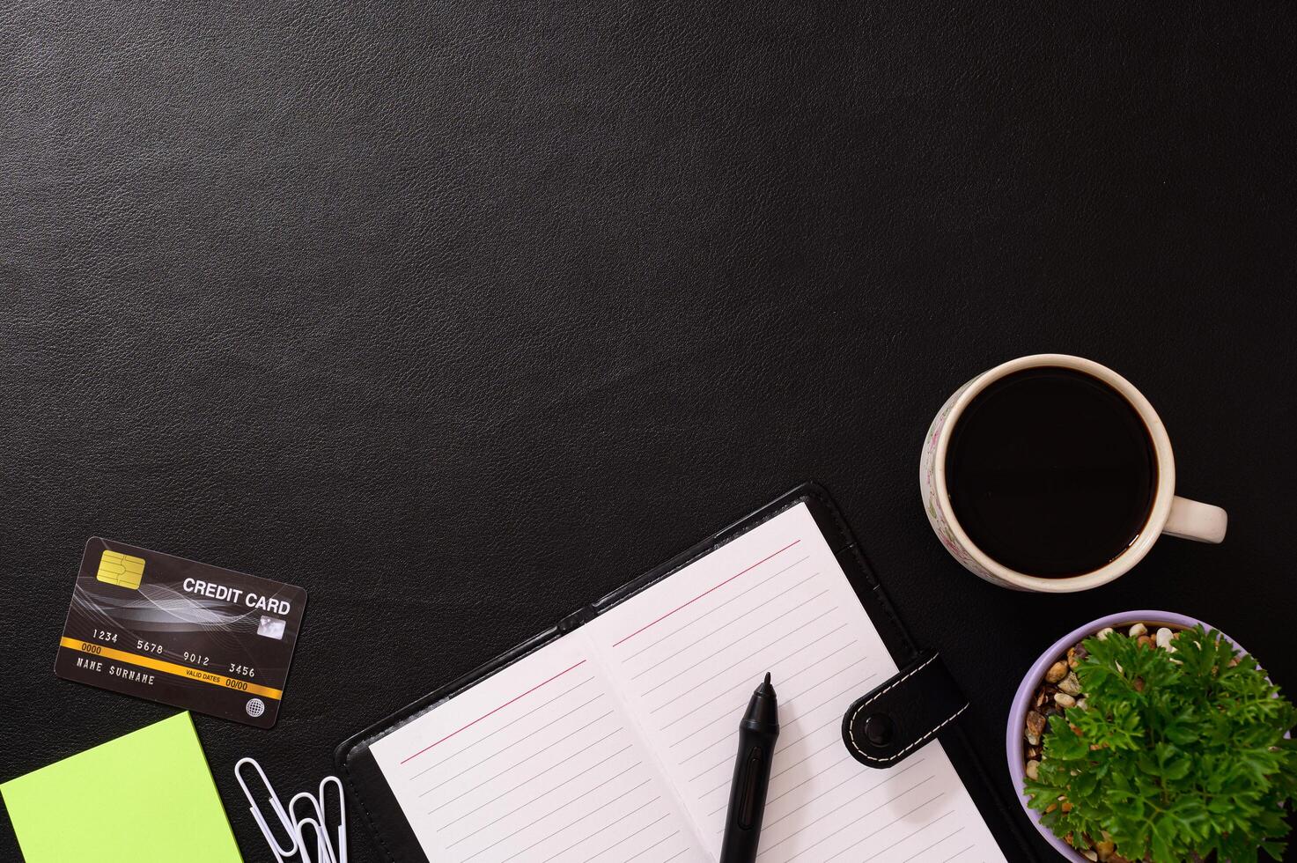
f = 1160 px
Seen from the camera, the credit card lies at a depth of 454 mm.
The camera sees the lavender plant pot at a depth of 402 mm.
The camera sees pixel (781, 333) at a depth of 455 mm.
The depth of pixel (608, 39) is 463 mm.
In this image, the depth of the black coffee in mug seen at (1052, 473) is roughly 408 mm.
